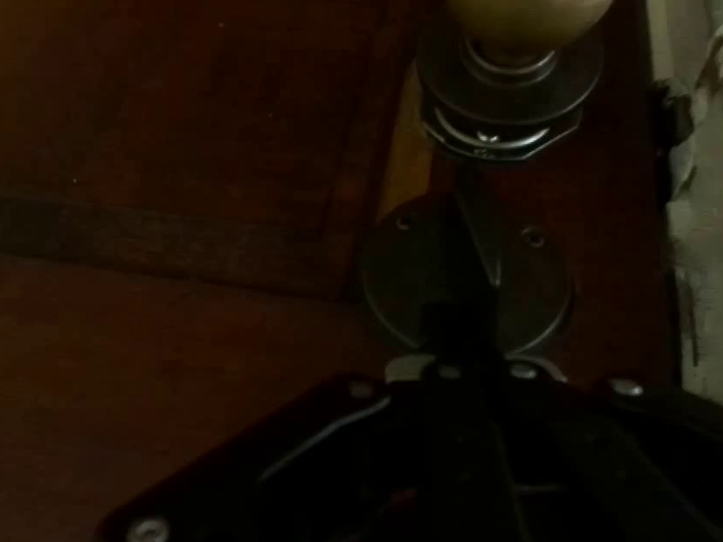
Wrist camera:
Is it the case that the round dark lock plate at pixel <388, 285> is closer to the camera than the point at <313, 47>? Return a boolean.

true

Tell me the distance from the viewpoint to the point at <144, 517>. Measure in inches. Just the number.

3.4

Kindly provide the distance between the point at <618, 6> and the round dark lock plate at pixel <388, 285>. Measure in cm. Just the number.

18.2

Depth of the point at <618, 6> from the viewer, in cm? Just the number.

28.2

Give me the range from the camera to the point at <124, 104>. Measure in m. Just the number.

0.277

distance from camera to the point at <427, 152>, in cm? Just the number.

23.3

